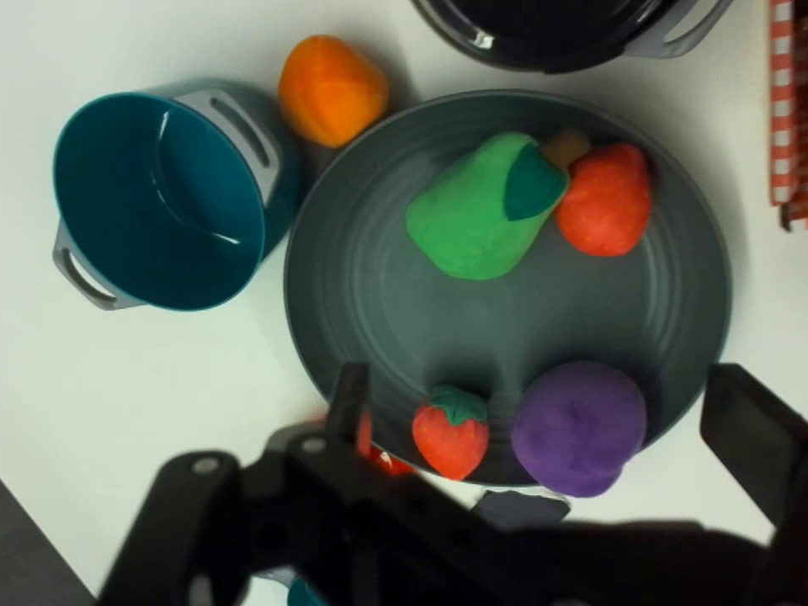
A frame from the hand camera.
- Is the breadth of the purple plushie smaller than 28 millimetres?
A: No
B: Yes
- A
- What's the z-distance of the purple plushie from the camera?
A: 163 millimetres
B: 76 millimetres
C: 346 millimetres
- C
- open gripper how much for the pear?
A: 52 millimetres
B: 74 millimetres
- B
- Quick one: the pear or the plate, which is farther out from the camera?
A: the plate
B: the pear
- A
